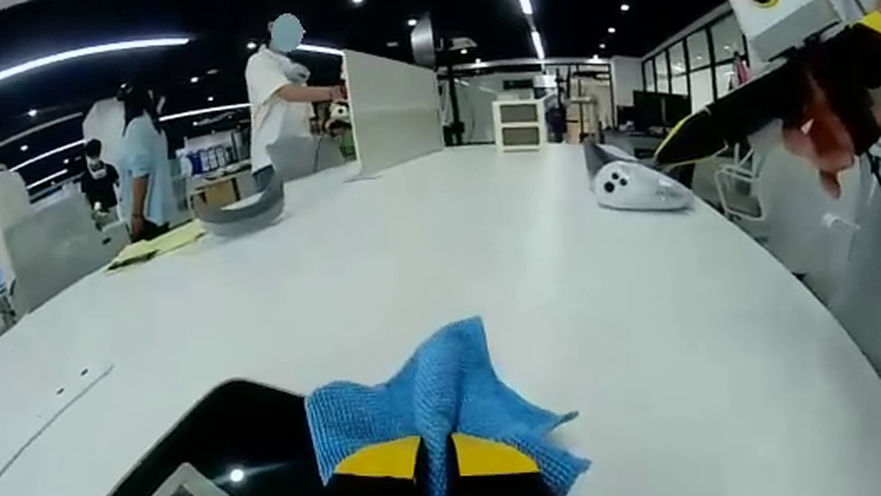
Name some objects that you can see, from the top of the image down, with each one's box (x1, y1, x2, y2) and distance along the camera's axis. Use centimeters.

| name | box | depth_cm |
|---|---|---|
| white desk divider | [345, 50, 444, 176] | 105.8 |
| computer monitor | [633, 90, 690, 131] | 257.6 |
| white box | [492, 99, 548, 151] | 112.8 |
| computer monitor | [616, 106, 638, 127] | 282.4 |
| white vr controller | [586, 144, 693, 211] | 39.9 |
| yellow paper | [111, 220, 206, 268] | 63.6 |

